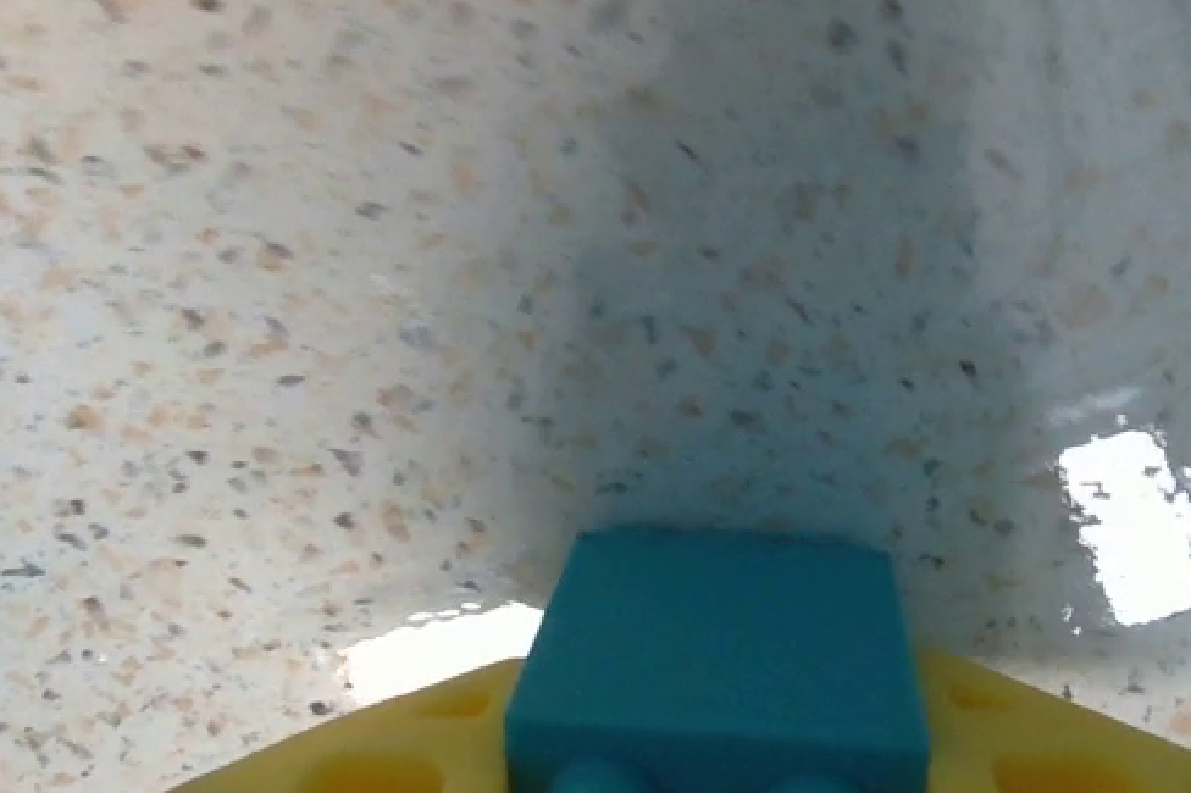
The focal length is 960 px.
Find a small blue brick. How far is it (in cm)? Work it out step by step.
Position in the image: (716, 723)
Edges: (512, 700), (928, 737)
Apparent size = √((928 − 512)² + (737 − 700)²) = 418 px
Physical size ≈ 3.0 cm
Distance = focal length × physical size ÷ apparent size = 960 × 3.0 ÷ 418 = 6.9 cm
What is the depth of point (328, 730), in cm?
7.4
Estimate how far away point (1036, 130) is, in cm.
8.5
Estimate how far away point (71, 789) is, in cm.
11.9
